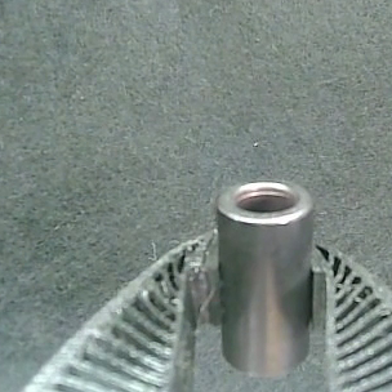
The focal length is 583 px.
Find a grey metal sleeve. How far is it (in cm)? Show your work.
Pixel: (266, 276)
Opposite edges: (263, 377), (266, 182)
Apparent size = √((266 − 263)² + (377 − 182)²) = 195 px
Real size ≈ 4.1 cm
Distance from the camera = focal length × real size ÷ apparent size = 583 × 4.1 ÷ 195 = 12.3 cm
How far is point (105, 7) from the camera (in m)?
0.207
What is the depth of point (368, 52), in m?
0.227
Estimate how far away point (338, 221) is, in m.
0.206
